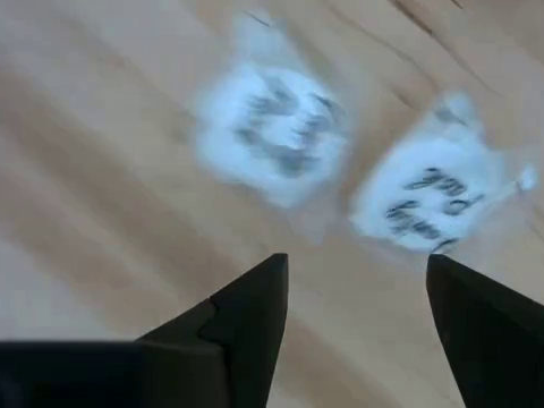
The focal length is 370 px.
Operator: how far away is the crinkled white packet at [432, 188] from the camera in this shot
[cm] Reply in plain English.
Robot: Along the camera's viewing axis, the crinkled white packet at [432, 188] is 18.2 centimetres out.
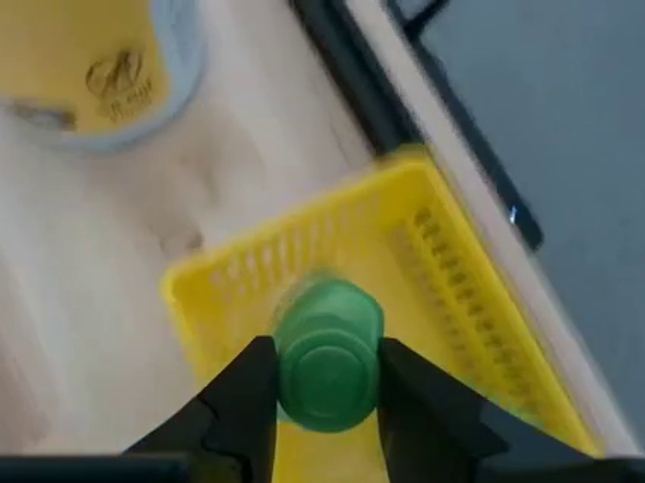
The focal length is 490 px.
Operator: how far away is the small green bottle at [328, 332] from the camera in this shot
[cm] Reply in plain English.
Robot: Along the camera's viewing axis, the small green bottle at [328, 332] is 9.6 centimetres out.
